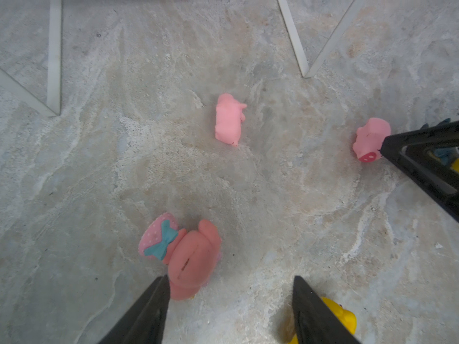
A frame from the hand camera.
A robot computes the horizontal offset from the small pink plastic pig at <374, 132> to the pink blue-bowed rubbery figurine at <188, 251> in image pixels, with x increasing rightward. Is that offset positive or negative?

negative

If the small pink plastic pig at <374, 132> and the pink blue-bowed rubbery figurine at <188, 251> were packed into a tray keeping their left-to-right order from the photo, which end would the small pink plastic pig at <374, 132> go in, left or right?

right

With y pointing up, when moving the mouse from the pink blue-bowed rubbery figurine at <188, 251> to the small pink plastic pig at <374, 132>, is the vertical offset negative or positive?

positive

